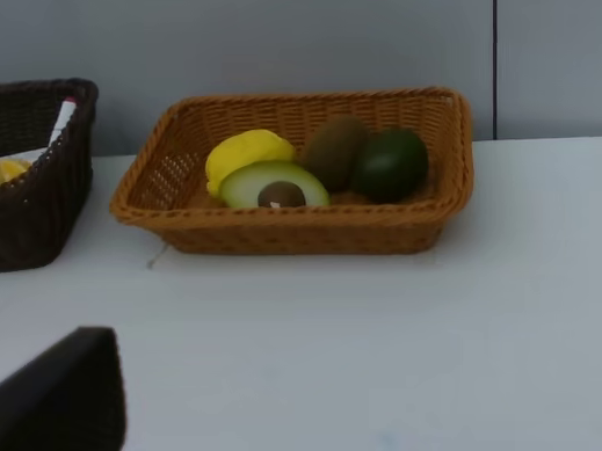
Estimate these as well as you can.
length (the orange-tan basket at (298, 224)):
288mm
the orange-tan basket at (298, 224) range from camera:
526mm
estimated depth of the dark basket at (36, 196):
574mm
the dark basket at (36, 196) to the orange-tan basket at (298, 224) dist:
221mm
